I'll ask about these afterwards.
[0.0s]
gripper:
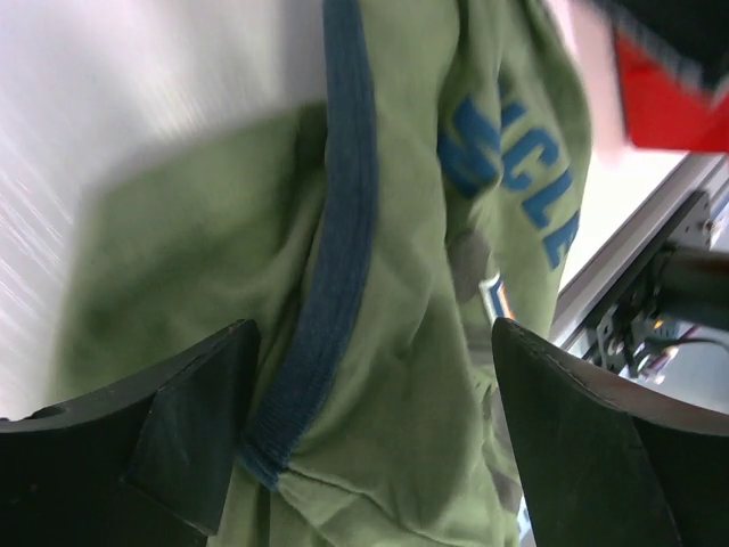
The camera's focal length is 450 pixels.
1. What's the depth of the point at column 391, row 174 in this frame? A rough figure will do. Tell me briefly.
It's roughly 13 centimeters from the lens.
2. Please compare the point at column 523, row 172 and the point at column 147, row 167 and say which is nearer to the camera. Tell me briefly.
It's the point at column 147, row 167.
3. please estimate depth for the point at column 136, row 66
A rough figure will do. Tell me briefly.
The depth is 13 centimeters.
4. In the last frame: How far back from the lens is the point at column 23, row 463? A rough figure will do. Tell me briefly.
It's about 5 centimeters away.
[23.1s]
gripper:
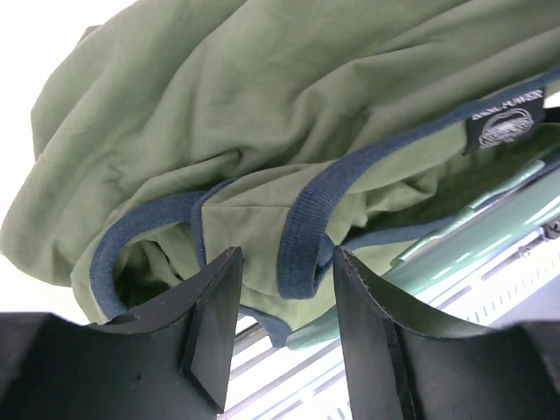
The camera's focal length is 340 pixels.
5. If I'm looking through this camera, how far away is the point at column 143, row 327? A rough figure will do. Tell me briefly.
It's 6 centimeters away.
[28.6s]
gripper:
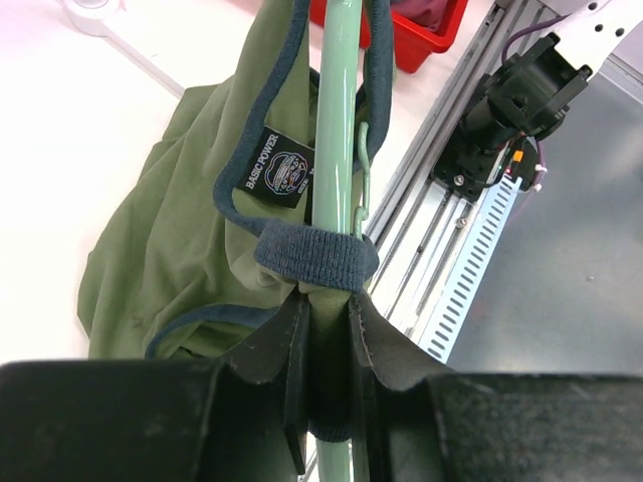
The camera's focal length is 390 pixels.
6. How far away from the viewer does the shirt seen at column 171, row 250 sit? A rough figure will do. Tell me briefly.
Estimated at 34 centimeters.
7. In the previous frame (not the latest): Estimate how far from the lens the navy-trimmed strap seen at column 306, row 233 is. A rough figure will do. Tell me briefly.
Maybe 14 centimeters.
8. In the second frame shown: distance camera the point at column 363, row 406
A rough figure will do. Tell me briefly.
Close to 9 centimeters.
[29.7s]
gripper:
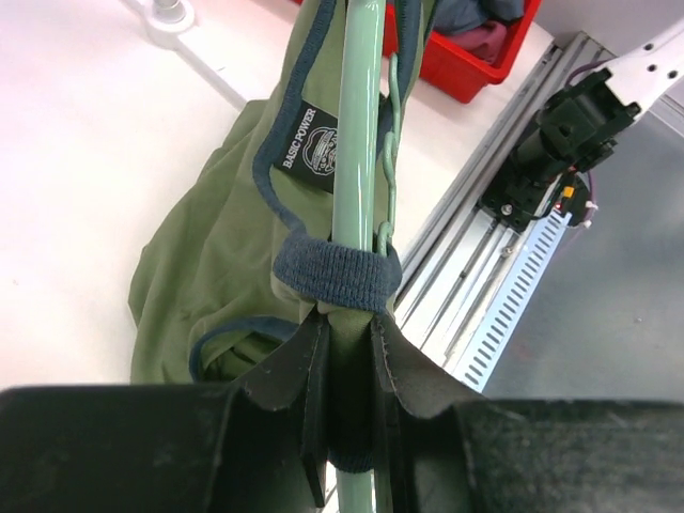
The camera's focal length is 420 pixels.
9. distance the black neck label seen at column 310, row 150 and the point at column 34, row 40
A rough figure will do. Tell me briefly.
I get 44 centimeters.
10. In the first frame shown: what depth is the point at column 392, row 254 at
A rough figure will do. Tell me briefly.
I'd say 13 centimeters.
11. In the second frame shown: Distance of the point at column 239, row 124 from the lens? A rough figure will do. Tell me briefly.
18 centimeters or so.
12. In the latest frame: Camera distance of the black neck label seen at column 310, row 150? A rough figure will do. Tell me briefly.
Around 22 centimeters.
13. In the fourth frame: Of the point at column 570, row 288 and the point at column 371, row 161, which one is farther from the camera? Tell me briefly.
The point at column 570, row 288, I'd say.
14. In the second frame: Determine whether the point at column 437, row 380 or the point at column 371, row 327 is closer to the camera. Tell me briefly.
The point at column 437, row 380 is nearer.
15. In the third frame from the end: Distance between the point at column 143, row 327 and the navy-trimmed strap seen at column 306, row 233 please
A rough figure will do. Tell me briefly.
They're about 9 centimeters apart.
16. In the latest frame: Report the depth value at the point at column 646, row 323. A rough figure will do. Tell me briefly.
Roughly 53 centimeters.
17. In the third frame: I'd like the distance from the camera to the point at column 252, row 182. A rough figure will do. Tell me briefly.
The camera is 22 centimeters from the point at column 252, row 182.
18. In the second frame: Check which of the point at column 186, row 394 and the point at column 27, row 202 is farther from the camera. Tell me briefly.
Looks like the point at column 27, row 202.
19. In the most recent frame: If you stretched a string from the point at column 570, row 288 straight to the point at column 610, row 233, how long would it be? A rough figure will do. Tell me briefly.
Approximately 12 centimeters.
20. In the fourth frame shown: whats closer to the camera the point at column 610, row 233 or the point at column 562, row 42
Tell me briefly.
The point at column 610, row 233.
